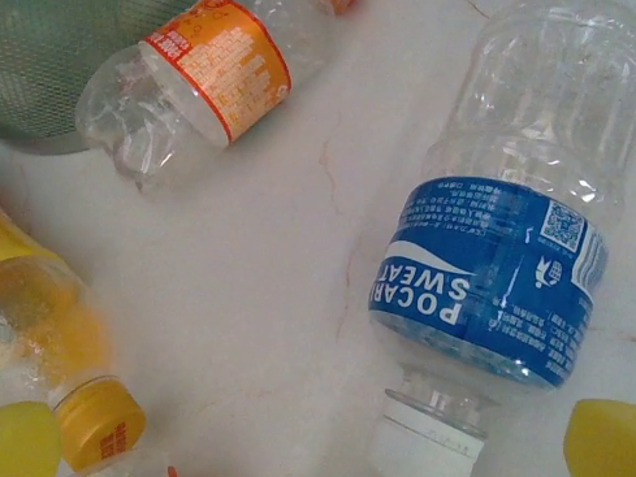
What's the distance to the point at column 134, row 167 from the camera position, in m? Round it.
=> Close to 0.21 m.
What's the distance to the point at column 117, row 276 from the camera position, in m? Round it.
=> Close to 0.24 m.
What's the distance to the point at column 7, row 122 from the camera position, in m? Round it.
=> Close to 0.25 m.
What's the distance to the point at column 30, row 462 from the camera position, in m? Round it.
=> Close to 0.09 m.
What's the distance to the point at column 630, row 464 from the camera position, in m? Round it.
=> Close to 0.08 m.
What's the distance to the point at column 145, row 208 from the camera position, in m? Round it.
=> Close to 0.25 m.
